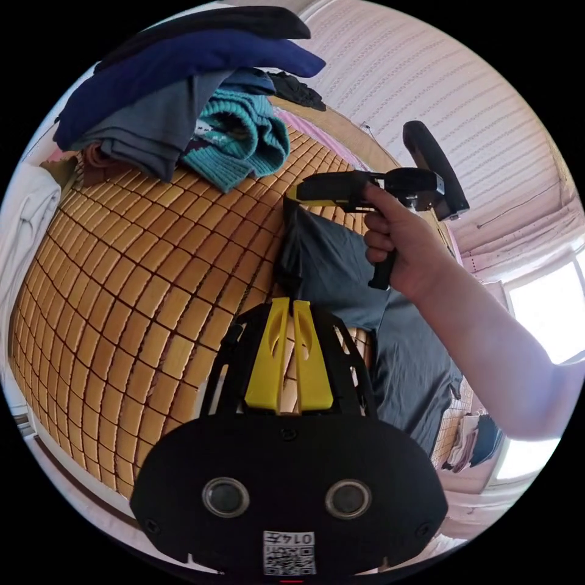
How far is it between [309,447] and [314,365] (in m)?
0.038

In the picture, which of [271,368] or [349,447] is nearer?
[349,447]

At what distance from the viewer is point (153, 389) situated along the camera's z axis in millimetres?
126

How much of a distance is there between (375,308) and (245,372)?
0.916 feet

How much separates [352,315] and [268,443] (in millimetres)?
245

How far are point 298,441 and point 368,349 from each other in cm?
27.7

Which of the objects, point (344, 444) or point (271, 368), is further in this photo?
point (271, 368)

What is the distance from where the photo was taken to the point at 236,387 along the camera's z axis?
0.206ft

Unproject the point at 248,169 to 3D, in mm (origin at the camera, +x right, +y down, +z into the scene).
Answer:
(-74, -201, 220)

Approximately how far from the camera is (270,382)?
0.067m

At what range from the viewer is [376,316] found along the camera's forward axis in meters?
0.291

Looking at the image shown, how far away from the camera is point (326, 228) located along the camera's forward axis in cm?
28.5

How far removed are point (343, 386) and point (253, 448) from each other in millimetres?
43

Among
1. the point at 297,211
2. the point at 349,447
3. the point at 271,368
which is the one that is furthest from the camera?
the point at 297,211

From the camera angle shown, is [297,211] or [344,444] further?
[297,211]

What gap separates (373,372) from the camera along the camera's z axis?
271 mm

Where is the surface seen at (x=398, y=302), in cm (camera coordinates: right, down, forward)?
(23.4, 1.1, 35.1)

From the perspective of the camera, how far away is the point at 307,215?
26.9cm

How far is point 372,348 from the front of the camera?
0.939ft

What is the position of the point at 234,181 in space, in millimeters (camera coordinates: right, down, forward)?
(-93, -175, 215)

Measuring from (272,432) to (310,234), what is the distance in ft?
0.873

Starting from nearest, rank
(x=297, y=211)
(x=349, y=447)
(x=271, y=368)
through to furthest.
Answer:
(x=349, y=447), (x=271, y=368), (x=297, y=211)

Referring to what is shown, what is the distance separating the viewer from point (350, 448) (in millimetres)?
40
